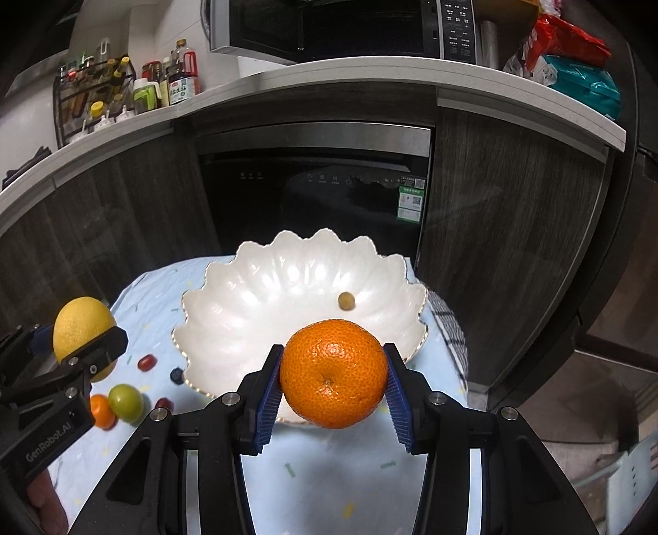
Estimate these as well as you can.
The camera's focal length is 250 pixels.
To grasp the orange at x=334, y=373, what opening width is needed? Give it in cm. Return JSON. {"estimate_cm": 4.3}
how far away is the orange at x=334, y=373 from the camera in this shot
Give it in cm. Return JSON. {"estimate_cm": 8.9}
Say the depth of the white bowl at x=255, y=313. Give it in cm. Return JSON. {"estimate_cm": 33.6}
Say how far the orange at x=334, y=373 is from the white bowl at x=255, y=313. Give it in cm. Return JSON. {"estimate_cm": 26.9}
